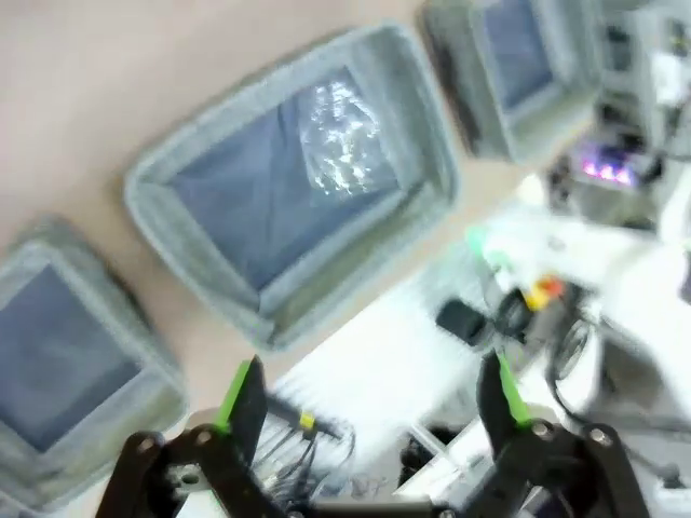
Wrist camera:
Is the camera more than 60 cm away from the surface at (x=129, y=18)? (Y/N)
N.

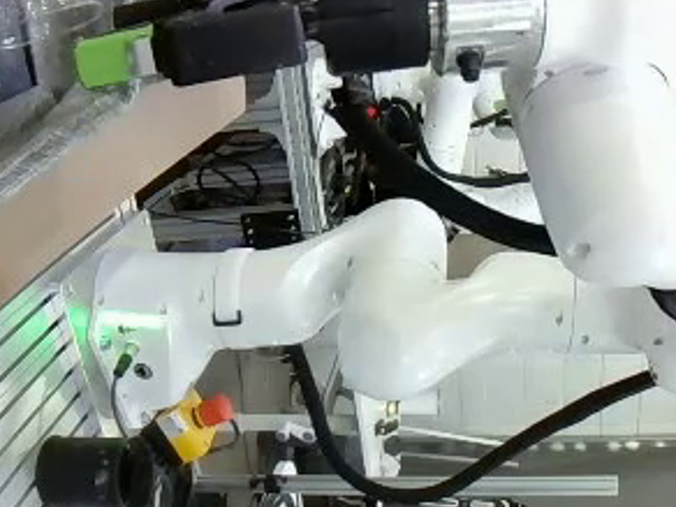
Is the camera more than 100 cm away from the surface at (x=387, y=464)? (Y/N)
Y.

